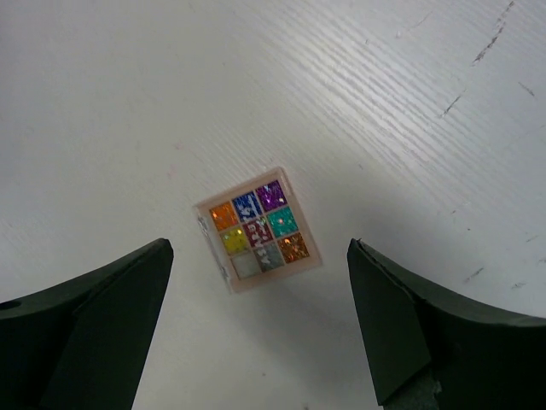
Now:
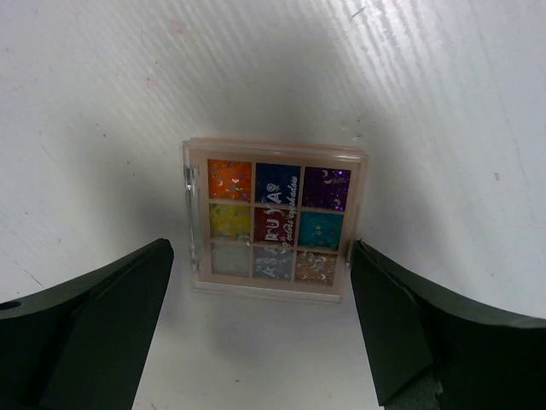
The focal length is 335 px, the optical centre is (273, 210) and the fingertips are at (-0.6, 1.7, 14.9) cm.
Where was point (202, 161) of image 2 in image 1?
[206, 212]
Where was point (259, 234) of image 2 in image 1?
[252, 241]
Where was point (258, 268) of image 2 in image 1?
[263, 264]
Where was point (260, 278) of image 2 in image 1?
[267, 271]
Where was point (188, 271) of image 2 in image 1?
[224, 284]
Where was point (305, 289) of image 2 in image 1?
[297, 266]
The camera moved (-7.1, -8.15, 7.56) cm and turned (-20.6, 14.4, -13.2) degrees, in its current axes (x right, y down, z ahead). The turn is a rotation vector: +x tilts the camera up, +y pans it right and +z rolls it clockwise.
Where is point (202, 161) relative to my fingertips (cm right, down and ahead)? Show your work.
Match in image 1: (206, 212)
Lens distortion: small
Corrected for the turn = (206, 212) rotated by (20.6, -14.4, 13.2) degrees = (119, 51)
Parallax in y = 51 − 161 = -110 px
Pixels from centre = 51 − 210 = -159 px
Depth = (focal length × move down − pixels from centre × move ahead) ÷ parallax = (335 × (-8.15) − (-159) × 7.56) ÷ (-110) = (-2730.25 − (-1202.04)) ÷ (-110) = -1528.21 ÷ (-110) = 13.9 cm
Right of the camera = (x − centre x) × depth ÷ focal length = (202 − 273) × 13.9 ÷ 335 = -2.9 cm
Down from the camera = (y − centre y) × depth ÷ focal length = (161 − 210) × 13.9 ÷ 335 = -2.0 cm
Offset = (right, down, depth) − fingertips = (-2.9, -2.0, 13.9) − (-0.6, 1.7, 14.9) = (-2.3, -3.7, -1.0) cm
Between the fingers? no
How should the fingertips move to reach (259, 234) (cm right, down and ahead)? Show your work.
Match in image 1: (252, 241)
Lens distortion: small
Corrected for the turn = (252, 241) rotated by (20.6, -14.4, 13.2) degrees = (169, 100)
Parallax in y = 100 − 234 = -134 px
Pixels from centre = 100 − 210 = -110 px
Depth = (focal length × move down − pixels from centre × move ahead) ÷ parallax = (335 × (-8.15) − (-110) × 7.56) ÷ (-134) = (-2730.25 − (-831.6)) ÷ (-134) = -1898.65 ÷ (-134) = 14.2 cm
Right of the camera = (x − centre x) × depth ÷ focal length = (259 − 273) × 14.2 ÷ 335 = -0.6 cm
Down from the camera = (y − centre y) × depth ÷ focal length = (234 − 210) × 14.2 ÷ 335 = 1.0 cm
Offset = (right, down, depth) − fingertips = (-0.6, 1.0, 14.2) − (-0.6, 1.7, 14.9) = (0.0, -0.7, -0.7) cm
Between the fingers? yes
